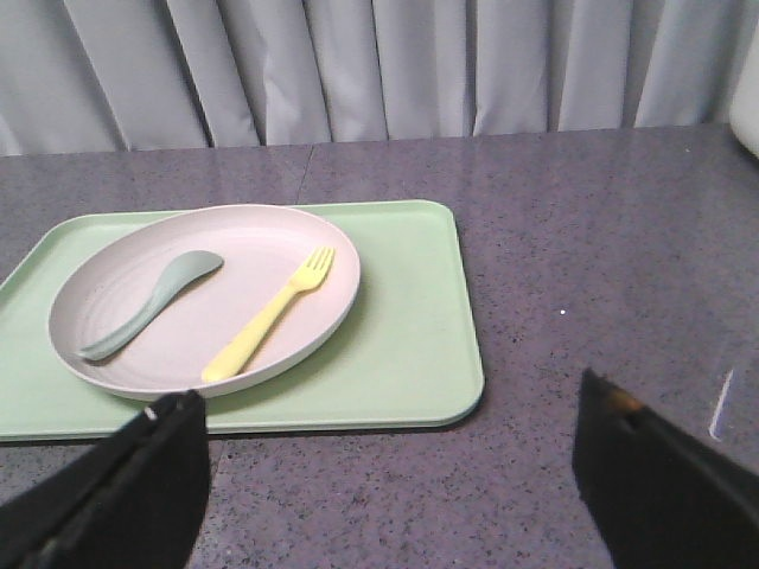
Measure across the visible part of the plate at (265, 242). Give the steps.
Real size ≈ 21.7 cm
Opposite edges: (51, 341), (359, 264)
Apparent size = sqrt((359 - 51)^2 + (341 - 264)^2) = 317 px
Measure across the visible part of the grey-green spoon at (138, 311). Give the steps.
Real size ≈ 13.1 cm
Opposite edges: (83, 357), (209, 252)
Apparent size = sqrt((209 - 83)^2 + (357 - 252)^2) = 164 px
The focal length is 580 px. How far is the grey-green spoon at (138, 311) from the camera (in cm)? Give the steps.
Depth = focal length * real size / apparent size = 580 * 13.1 / 164 = 46.3 cm
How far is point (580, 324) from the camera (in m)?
0.420
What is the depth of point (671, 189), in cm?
56.9
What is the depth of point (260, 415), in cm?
36.6
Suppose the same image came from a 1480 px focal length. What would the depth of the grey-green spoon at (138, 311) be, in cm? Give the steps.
Depth = focal length * real size / apparent size = 1480 * 13.1 / 164 = 118.2 cm
